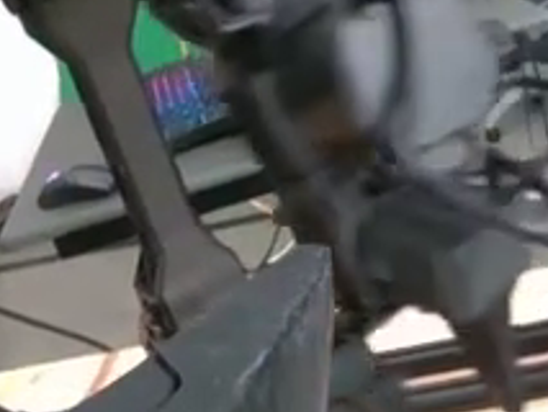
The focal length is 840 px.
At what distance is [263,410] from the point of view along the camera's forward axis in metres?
0.075

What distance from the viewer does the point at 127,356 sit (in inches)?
35.64

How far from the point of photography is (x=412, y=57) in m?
0.292

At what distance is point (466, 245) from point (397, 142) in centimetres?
5.2

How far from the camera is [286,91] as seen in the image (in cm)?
32.9

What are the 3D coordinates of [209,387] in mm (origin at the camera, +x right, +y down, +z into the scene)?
(-5, 15, 70)

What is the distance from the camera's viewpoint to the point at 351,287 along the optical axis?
1.172 ft

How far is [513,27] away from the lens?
1112mm

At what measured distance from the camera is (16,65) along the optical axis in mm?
3777

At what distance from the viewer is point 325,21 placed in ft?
0.974

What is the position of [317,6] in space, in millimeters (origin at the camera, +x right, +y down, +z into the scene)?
(17, -73, 302)

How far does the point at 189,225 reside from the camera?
63.0cm

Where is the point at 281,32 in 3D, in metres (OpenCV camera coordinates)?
(0.004, -0.068, 0.325)
